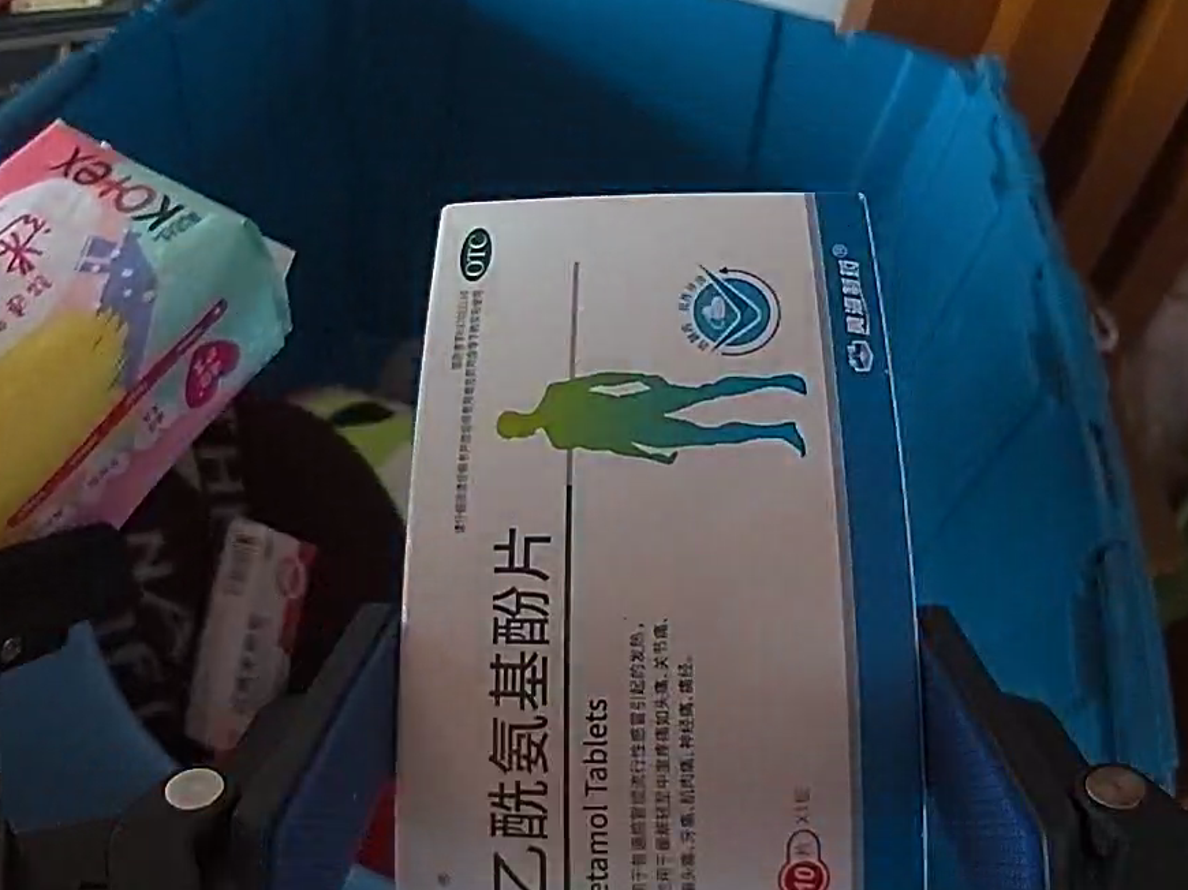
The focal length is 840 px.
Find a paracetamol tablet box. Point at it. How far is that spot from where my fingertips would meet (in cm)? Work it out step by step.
Where the fingertips would meet: at (662, 625), depth ≈ 12.9 cm
Paracetamol tablet box: at (661, 610), depth ≈ 11.0 cm
Forward = object depth − fingertip depth = 11.0 − 12.9 = -1.9 cm
Right of the fingertips ≈ 0.0 cm
Down from the fingertips ≈ -0.7 cm
Total distance = √(forward² + right² + down²) = √((-1.9)² + 0.0² + (-0.7)²) = 2.0 cm
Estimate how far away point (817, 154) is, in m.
0.443
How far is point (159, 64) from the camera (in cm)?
29.8
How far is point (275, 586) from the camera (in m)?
0.236
